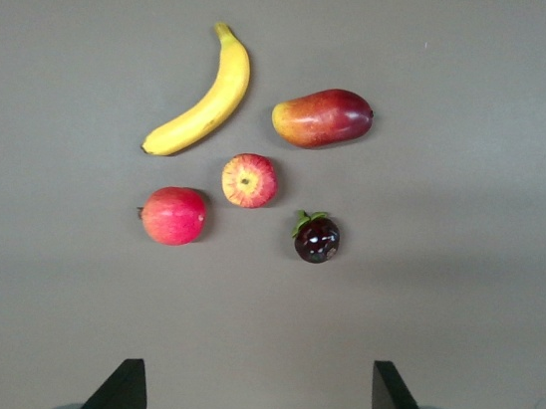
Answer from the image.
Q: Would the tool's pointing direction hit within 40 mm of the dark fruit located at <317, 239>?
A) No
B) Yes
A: A) No
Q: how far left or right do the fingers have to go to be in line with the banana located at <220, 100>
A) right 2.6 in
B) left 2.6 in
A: B) left 2.6 in
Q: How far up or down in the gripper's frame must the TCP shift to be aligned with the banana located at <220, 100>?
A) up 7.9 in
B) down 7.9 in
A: A) up 7.9 in
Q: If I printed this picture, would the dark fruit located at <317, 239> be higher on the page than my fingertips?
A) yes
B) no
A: A) yes
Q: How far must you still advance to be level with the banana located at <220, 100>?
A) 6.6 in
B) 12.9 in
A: B) 12.9 in
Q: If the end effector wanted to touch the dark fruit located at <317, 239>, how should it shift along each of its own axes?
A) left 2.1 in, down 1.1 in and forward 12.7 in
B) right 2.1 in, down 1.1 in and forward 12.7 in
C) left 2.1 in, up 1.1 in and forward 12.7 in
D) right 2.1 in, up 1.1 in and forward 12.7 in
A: D) right 2.1 in, up 1.1 in and forward 12.7 in
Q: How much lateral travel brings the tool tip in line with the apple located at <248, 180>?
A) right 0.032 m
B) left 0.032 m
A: B) left 0.032 m
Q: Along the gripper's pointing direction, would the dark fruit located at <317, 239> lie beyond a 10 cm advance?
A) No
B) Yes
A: B) Yes
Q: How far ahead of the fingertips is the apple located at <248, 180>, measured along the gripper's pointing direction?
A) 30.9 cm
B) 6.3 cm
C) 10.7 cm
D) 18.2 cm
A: A) 30.9 cm
